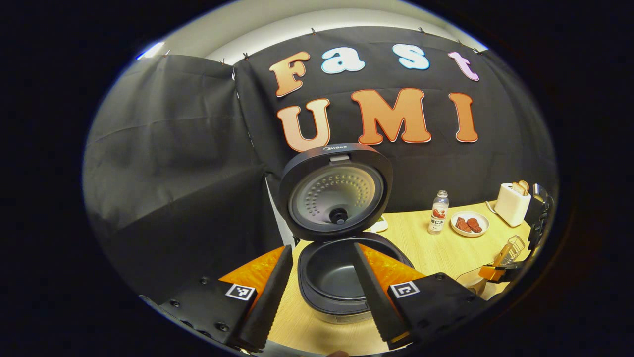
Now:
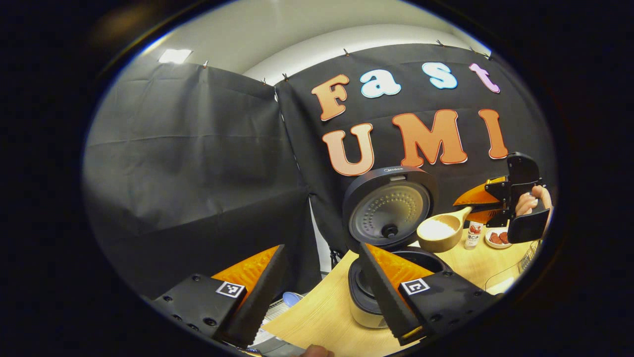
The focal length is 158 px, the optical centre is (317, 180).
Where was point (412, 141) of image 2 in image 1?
[372, 118]
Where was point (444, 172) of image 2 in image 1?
[404, 151]
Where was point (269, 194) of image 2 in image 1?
[221, 176]
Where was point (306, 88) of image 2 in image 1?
[265, 65]
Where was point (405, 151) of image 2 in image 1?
[363, 127]
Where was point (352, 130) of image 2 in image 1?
[308, 105]
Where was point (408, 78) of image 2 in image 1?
[375, 56]
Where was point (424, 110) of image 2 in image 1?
[387, 88]
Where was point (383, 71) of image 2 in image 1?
[348, 49]
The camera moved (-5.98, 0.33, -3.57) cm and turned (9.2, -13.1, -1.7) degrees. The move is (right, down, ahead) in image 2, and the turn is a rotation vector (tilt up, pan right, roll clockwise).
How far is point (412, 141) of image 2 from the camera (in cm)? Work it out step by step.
In image 1: (372, 118)
Lens distortion: too large to triangulate
Depth ≈ 64.9 cm
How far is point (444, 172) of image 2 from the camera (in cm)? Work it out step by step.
In image 1: (404, 151)
Lens distortion: too large to triangulate
Depth ≈ 58.1 cm
